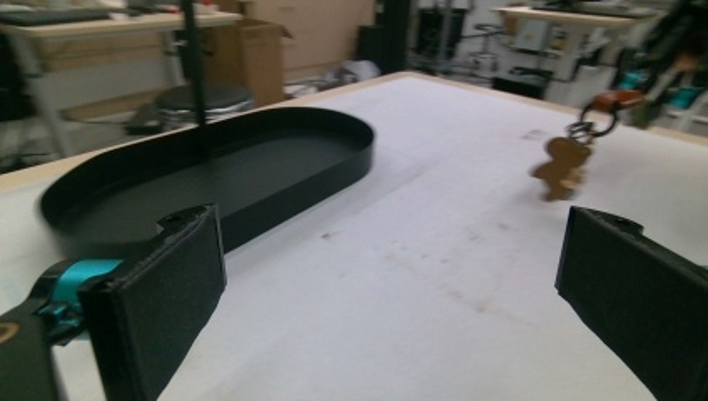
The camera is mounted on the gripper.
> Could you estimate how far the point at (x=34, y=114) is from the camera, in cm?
214.5 cm
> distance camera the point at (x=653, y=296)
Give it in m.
0.068 m
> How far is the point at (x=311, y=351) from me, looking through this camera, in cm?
19.4 cm
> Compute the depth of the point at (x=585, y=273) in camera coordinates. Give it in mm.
87 mm
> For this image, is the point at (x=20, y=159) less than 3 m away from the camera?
Yes
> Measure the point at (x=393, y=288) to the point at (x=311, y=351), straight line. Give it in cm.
6.9 cm
